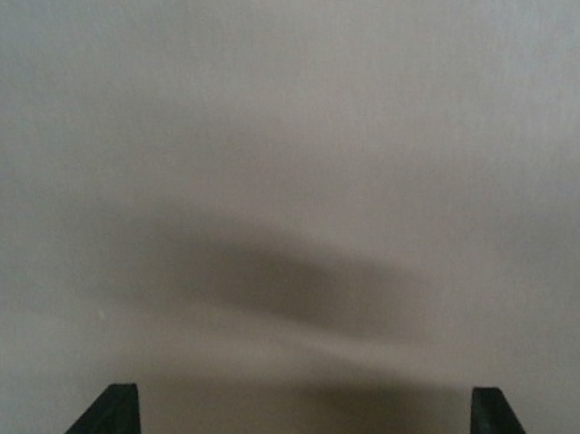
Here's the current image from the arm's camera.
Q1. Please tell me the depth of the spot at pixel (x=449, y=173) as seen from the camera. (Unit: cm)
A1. 18.4 cm

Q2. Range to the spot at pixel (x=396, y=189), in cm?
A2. 18.7 cm

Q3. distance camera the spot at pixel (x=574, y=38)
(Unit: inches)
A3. 6.5 in

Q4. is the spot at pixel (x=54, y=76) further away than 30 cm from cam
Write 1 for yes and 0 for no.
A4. 0

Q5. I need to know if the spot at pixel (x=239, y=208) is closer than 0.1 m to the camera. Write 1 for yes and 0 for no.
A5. 0

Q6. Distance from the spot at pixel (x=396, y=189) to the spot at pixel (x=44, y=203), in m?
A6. 0.122 m

